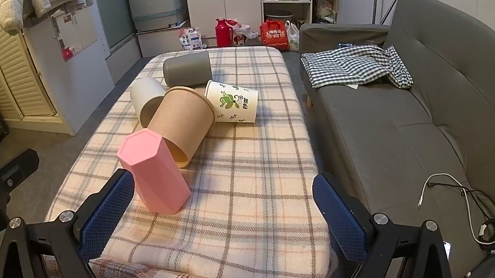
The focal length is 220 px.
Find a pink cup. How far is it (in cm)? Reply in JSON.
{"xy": [144, 154], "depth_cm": 19.5}
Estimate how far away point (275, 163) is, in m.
0.286
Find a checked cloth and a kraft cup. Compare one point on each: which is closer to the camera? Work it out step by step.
Checked cloth: at (356, 65), depth ≈ 81.6 cm
Kraft cup: at (185, 115), depth ≈ 28.0 cm
Comparison: 28.0 < 81.6
Closer to the camera: kraft cup
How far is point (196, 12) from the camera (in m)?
1.892
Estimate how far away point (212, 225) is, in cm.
22.3
